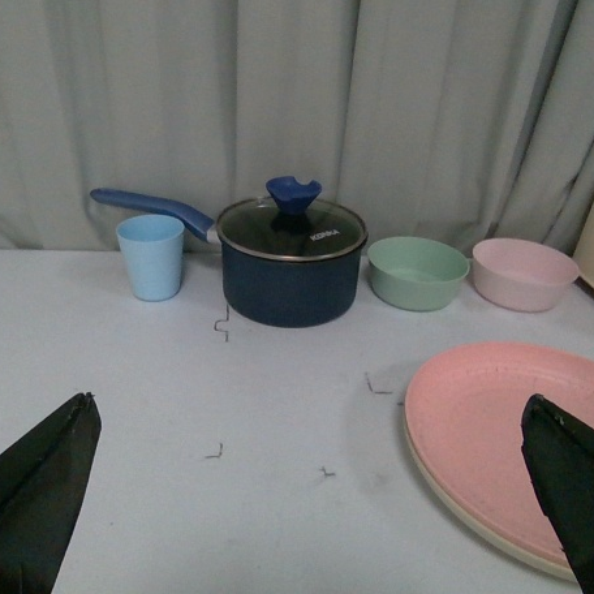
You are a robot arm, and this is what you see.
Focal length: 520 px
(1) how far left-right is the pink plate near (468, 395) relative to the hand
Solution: right by 183 millimeters
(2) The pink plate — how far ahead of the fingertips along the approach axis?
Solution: 273 millimeters
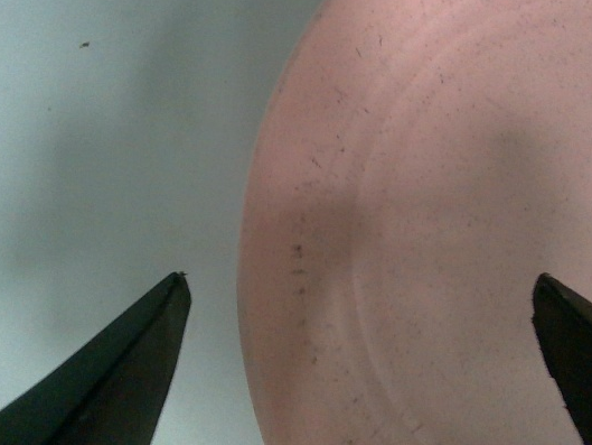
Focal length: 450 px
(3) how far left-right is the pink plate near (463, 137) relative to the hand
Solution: right by 38 millimeters
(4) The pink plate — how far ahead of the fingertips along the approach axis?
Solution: 47 millimeters
